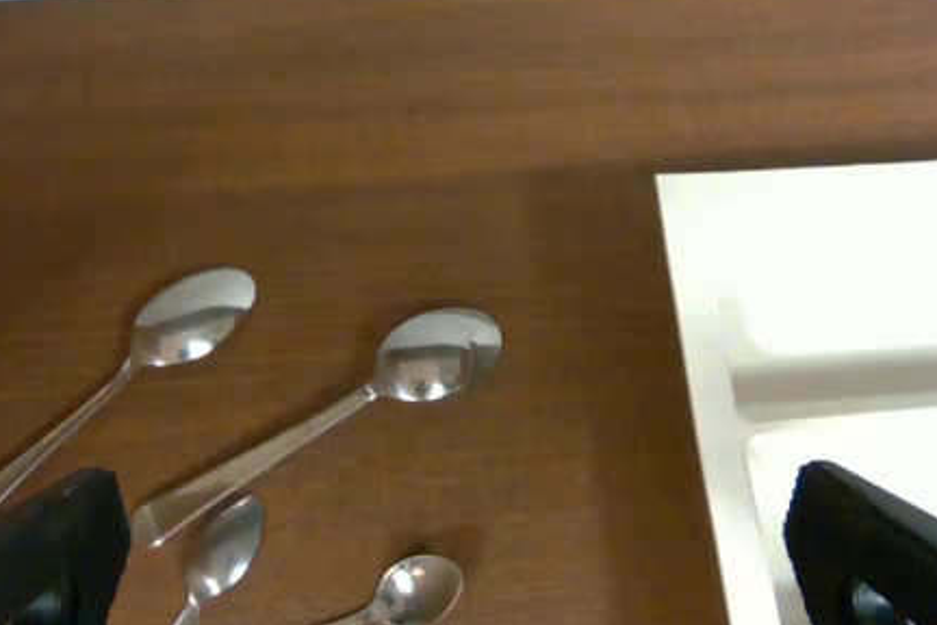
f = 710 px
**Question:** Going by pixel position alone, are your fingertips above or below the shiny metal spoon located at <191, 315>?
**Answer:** The fingertips appear below the shiny metal spoon located at <191, 315> in the photo.

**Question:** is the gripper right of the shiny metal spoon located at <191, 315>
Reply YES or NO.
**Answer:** YES.

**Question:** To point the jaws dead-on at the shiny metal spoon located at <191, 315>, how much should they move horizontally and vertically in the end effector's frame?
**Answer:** To center the shiny metal spoon located at <191, 315> on the tool axis, the gripper moves 13 centimeters left and 11 centimeters down.

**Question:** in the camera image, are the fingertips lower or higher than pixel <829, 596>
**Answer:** The fingertips are higher in the camera image.

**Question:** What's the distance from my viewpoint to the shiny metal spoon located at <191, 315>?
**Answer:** The distance from the camera to the shiny metal spoon located at <191, 315> comes out to 34 centimeters.

